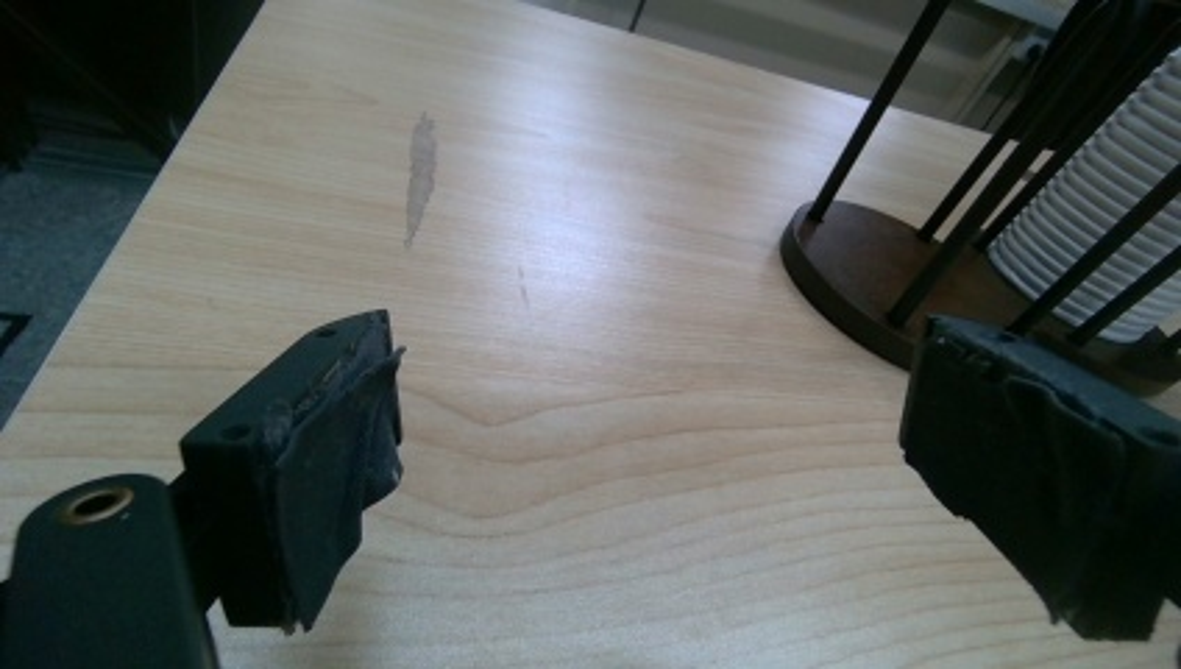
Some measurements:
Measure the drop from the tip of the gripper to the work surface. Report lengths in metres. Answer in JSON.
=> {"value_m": 0.042}
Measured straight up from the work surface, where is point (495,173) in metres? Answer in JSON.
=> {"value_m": 0.000}
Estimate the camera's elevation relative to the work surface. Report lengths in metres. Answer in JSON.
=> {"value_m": 0.117}
